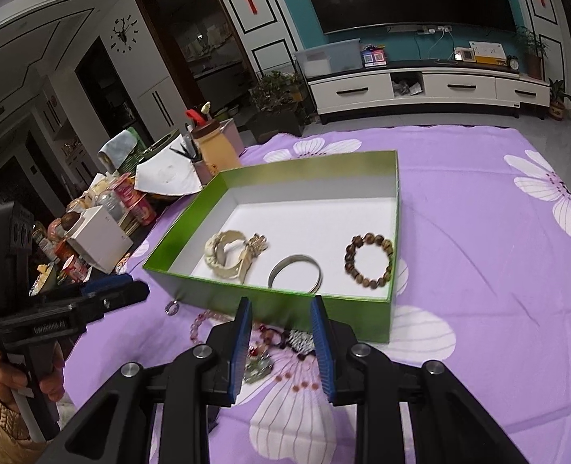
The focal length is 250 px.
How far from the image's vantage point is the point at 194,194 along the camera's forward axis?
1.788 ft

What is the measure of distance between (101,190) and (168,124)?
249.3 centimetres

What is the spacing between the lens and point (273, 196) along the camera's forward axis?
0.39 metres

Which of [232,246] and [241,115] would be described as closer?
[232,246]

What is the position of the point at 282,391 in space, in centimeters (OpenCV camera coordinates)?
(-0.2, 13.9, 18.6)

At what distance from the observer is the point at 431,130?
1.411 ft

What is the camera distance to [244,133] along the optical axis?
2.45m

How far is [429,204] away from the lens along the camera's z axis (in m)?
0.29

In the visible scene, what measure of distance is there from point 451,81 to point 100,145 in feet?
13.83

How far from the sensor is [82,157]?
275.2 cm

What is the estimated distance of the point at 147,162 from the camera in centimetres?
57.1

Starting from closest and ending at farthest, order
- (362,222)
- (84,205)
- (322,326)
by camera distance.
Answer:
(322,326) < (362,222) < (84,205)

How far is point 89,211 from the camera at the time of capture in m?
0.45

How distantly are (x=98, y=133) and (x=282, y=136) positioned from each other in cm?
370.8

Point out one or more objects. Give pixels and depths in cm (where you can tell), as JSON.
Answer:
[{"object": "pink bead bracelet", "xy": [202, 326]}, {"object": "silver bangle", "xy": [296, 275]}, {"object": "brown bead bracelet", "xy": [368, 260]}, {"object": "green box", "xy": [270, 176], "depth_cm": 36.7}, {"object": "tan bear bottle", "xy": [216, 145], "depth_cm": 47.2}, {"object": "small charm", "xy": [172, 307], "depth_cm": 30.4}]

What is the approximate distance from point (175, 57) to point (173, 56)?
3.6 centimetres

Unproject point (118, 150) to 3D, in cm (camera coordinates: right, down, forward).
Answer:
(-48.2, -24.0, 57.7)

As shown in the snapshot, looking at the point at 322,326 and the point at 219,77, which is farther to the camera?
the point at 219,77
